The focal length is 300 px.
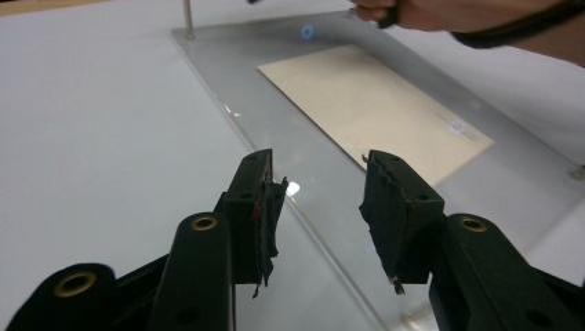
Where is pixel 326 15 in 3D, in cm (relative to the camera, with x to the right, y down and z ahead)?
(4.5, -20.2, 40.2)

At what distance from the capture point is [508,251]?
0.060 metres

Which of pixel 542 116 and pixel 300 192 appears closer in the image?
pixel 300 192

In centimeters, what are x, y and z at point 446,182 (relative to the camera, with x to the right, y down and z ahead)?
(11.6, 1.3, 22.5)

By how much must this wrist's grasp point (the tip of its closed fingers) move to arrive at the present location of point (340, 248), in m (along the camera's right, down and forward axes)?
(0.018, 0.047, 0.064)

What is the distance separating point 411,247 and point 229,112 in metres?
0.195

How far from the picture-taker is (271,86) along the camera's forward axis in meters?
0.273

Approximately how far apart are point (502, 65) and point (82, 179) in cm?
46.8

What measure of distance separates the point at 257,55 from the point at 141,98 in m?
0.124

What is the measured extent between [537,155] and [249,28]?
1.043 feet

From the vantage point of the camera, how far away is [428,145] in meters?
0.251

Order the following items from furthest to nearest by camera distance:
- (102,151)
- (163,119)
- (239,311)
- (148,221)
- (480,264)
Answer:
(163,119)
(102,151)
(148,221)
(239,311)
(480,264)

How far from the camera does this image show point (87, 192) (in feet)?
0.577

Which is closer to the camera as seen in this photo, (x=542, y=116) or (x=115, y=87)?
(x=115, y=87)

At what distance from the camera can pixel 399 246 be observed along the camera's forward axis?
0.250 feet

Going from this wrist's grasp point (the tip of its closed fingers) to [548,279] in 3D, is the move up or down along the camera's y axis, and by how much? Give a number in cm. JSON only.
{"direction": "down", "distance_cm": 2.1}

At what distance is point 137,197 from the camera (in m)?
0.178

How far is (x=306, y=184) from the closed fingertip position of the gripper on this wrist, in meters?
0.093

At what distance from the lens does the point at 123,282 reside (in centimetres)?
6.2

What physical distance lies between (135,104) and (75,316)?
214mm

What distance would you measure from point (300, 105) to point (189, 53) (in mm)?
125

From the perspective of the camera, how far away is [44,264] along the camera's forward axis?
0.147m

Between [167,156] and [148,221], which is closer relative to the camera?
[148,221]

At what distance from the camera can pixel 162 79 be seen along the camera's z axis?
10.12 inches

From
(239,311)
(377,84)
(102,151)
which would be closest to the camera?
(239,311)

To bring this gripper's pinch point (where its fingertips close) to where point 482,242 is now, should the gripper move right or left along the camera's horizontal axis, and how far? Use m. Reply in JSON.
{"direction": "right", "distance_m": 0.030}

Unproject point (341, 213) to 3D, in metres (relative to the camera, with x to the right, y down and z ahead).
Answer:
(0.031, 0.030, 0.193)
